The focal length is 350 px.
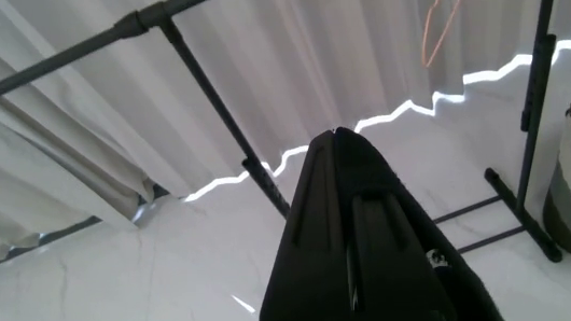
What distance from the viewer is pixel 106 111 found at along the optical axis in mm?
1499

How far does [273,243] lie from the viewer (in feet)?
5.055

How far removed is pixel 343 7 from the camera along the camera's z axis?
131.2 centimetres

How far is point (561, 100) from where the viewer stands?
1.448 meters

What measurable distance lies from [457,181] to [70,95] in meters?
1.598

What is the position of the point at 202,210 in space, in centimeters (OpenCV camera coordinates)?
(-41.7, 25.4, 180.7)

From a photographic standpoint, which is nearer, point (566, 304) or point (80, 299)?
point (566, 304)

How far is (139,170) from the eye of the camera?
1850 millimetres

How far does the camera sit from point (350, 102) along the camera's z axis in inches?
65.38

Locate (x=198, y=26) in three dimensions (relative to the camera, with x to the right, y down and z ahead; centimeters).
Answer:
(-31.8, -49.8, 130.6)

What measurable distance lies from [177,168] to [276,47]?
81.3 cm

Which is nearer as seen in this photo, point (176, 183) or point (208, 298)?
point (208, 298)

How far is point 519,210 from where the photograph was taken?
1.190 metres

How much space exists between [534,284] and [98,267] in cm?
190.7

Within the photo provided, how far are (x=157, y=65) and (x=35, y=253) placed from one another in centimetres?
145.9

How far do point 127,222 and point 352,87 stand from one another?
133.5 centimetres

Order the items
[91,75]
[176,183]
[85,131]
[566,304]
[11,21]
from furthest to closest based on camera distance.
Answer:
[176,183]
[85,131]
[91,75]
[11,21]
[566,304]

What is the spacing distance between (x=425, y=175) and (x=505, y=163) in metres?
0.322

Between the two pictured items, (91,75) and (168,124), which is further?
(168,124)

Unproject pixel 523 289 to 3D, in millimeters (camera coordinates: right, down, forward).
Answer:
(771, 418, 1087)

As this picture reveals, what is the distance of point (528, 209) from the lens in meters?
1.224

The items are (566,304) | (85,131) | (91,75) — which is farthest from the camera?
(85,131)

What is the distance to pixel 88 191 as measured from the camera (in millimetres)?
1730
